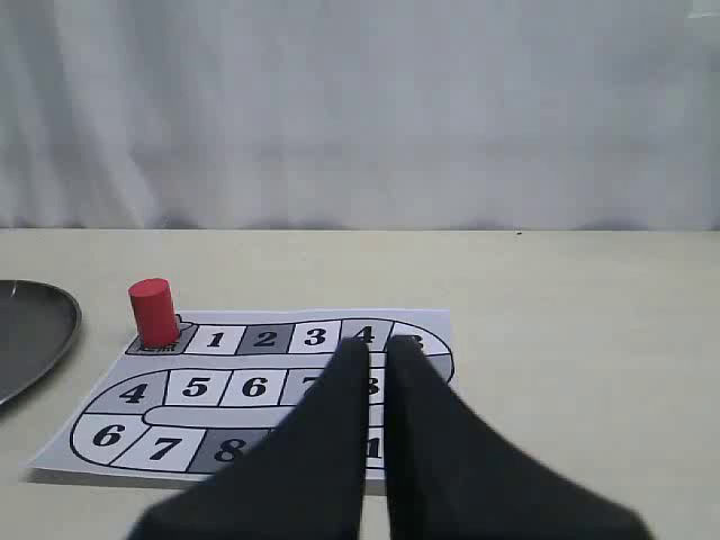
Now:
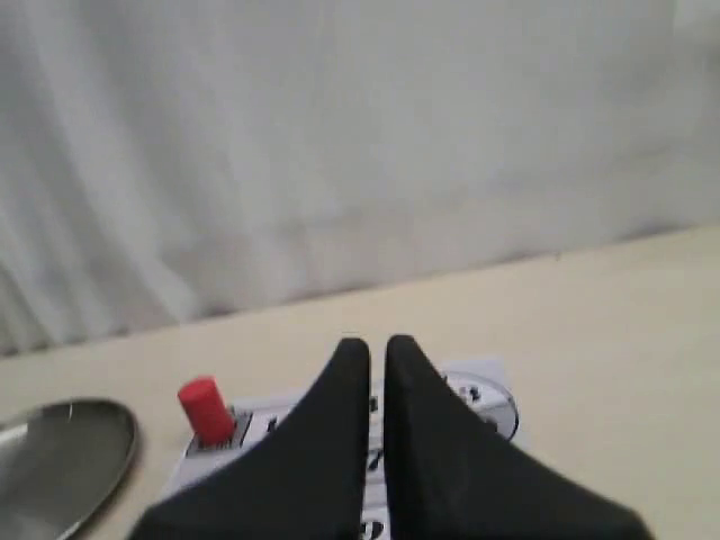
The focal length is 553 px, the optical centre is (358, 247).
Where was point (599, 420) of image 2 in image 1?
[527, 385]
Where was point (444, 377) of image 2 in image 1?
[392, 323]
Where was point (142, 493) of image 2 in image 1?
[75, 381]
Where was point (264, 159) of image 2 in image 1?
[254, 76]
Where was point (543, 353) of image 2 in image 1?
[489, 318]
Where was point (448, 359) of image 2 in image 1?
[395, 306]
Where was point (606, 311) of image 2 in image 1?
[556, 290]
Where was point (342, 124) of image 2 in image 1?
[340, 57]
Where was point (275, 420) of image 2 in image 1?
[221, 335]
